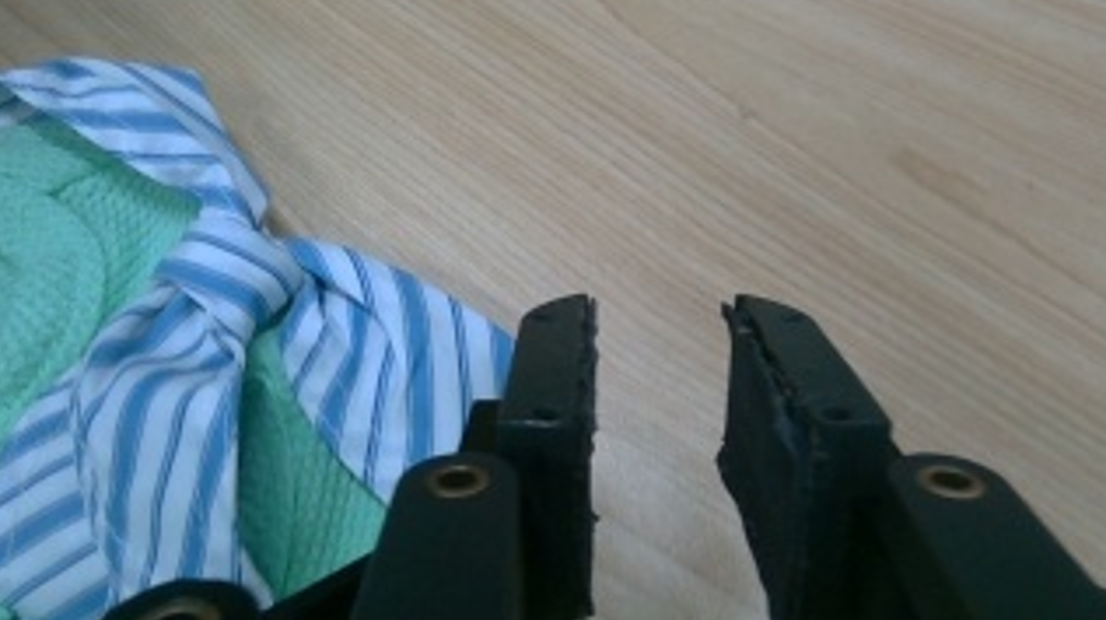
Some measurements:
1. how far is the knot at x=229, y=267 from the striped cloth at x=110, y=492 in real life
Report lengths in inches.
Straight line: 1.7 in.
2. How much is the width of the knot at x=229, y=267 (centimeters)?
roughly 2.3 cm
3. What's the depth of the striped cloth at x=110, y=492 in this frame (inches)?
Roughly 4.9 in.
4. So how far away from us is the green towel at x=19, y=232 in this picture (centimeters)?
Around 16.2 cm.
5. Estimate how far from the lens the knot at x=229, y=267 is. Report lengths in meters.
I'd estimate 0.143 m.
